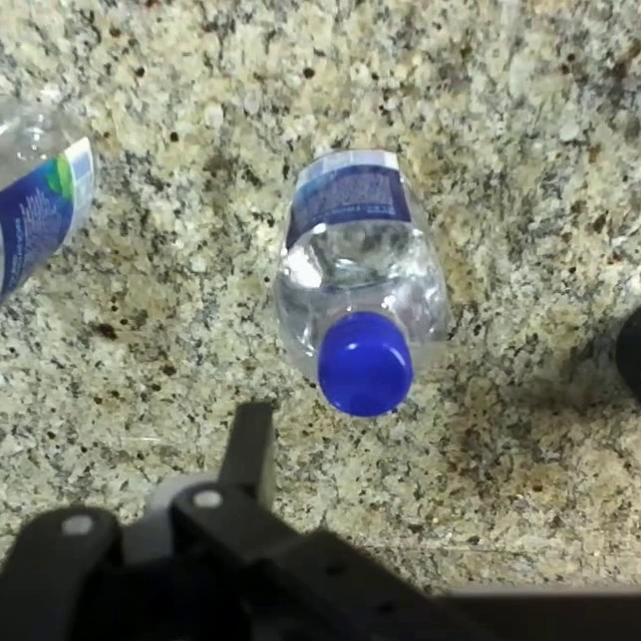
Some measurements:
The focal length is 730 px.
Is the blue cap at x=363, y=355 small enough across to fit a 1 cm opening? (yes/no)

no

From this vantage point, how far off is the blue cap at x=363, y=355 (centimeters)?

22.9 cm

